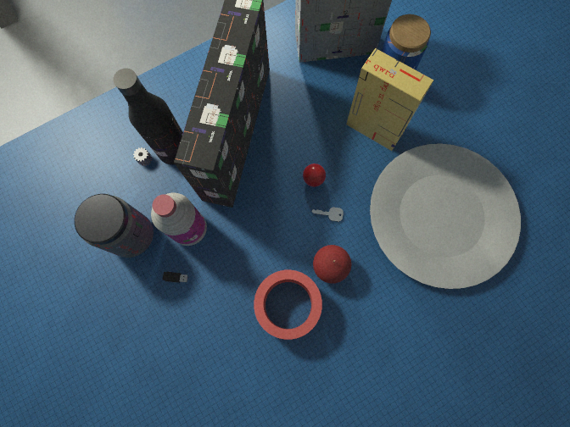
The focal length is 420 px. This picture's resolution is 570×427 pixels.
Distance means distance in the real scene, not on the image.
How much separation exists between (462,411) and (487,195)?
0.36 meters

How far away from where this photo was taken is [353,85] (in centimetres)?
79.9

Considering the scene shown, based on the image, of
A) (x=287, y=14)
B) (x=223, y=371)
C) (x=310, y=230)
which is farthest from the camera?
(x=287, y=14)

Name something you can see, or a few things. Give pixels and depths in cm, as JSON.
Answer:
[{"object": "plate", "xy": [445, 216], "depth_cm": 72.8}, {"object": "jar", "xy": [113, 225], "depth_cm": 61.0}, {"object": "bottle", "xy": [178, 219], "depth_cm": 61.5}]

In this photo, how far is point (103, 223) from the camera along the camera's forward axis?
0.61 m

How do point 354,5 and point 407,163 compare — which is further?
point 407,163

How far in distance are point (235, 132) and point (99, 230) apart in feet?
0.79

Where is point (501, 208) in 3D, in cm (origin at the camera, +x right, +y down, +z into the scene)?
(37.2, -0.8, 72.2)

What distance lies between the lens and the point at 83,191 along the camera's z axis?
2.479 ft

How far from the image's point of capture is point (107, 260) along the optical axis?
0.72 meters

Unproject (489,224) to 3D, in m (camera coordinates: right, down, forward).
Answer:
(0.351, 0.020, 0.721)

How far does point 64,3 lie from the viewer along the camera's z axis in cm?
160.1

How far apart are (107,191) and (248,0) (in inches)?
15.73

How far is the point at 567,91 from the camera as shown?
78.8cm

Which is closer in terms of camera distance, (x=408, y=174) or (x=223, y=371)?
(x=223, y=371)

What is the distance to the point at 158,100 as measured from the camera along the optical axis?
0.62 m

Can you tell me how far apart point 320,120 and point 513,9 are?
456mm

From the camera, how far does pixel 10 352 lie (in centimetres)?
68.9
